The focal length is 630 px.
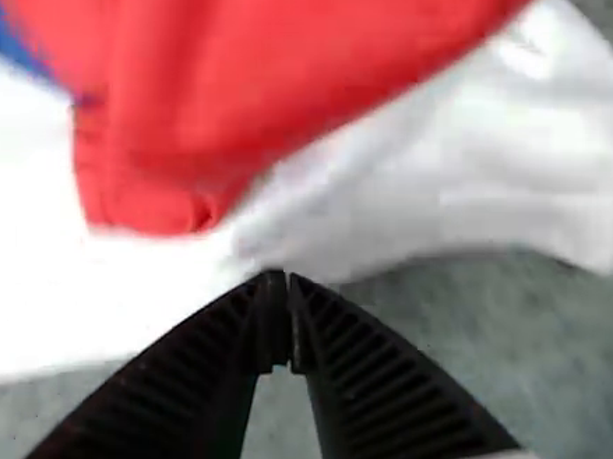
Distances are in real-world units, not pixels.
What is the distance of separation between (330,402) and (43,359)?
6.9 cm

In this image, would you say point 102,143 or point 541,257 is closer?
point 102,143

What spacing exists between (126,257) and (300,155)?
0.130ft

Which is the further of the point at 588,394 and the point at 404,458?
the point at 588,394

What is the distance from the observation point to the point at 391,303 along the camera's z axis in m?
0.131

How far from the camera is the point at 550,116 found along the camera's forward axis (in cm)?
10.4

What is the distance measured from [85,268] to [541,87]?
8.8 centimetres

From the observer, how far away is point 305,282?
0.122 meters

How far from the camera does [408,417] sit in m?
0.090

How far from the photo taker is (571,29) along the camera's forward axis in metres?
0.099

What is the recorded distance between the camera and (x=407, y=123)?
0.105m

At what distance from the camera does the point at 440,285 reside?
12.9 cm

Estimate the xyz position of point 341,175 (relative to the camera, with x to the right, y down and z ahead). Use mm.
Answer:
(6, -9, 110)

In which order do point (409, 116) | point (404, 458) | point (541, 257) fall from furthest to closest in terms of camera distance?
point (541, 257) > point (409, 116) > point (404, 458)

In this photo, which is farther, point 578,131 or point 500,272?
point 500,272

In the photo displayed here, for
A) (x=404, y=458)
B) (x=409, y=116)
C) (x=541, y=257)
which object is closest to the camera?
(x=404, y=458)

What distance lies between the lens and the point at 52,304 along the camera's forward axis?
127 mm

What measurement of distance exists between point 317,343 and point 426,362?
0.018 m

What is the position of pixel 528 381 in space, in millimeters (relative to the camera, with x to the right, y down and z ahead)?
(48, 33, 141)

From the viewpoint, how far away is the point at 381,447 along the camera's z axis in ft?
0.280

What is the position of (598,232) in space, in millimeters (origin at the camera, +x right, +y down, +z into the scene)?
(53, 0, 116)

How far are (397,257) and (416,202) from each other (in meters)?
0.013

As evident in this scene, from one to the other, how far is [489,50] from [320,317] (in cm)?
5.3
